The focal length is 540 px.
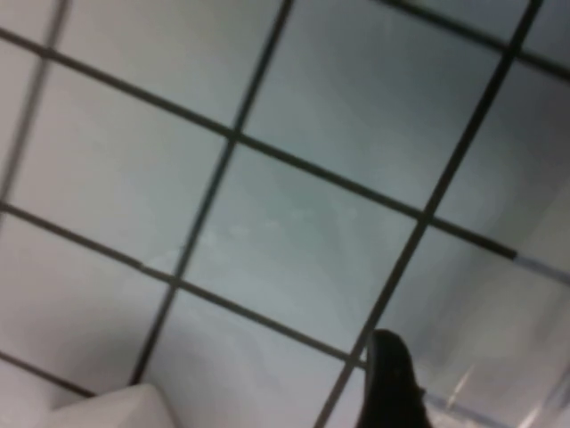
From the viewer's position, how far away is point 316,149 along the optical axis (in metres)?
0.15

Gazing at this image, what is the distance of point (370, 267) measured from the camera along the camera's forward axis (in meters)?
0.15

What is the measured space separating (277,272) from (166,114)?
5.4 cm

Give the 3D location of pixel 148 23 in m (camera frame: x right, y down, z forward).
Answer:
(-0.035, -0.053, 0.147)

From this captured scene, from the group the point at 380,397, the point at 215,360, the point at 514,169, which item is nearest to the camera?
the point at 380,397

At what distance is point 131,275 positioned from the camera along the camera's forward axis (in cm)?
16.2

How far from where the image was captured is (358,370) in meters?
0.16

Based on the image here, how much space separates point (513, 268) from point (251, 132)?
79 millimetres

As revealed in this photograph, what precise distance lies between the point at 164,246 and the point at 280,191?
0.04m

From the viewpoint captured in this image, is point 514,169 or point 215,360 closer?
point 514,169

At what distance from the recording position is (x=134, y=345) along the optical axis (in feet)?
0.55

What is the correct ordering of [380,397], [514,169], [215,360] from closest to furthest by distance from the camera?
1. [380,397]
2. [514,169]
3. [215,360]

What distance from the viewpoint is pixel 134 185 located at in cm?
15.6

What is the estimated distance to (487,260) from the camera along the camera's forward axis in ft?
0.48

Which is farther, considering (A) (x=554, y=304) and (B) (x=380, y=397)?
(A) (x=554, y=304)

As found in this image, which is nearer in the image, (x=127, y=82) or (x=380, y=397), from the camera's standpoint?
(x=380, y=397)

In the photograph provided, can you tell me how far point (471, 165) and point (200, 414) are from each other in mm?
108

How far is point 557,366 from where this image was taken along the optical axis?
5.87 inches

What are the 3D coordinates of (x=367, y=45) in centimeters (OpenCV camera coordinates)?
(2.3, -4.5, 14.0)

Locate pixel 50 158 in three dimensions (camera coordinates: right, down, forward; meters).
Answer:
(-0.066, -0.018, 0.158)

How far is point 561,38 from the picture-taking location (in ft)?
0.43

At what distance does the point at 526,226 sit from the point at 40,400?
156 mm

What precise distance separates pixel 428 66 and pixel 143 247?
3.69 inches
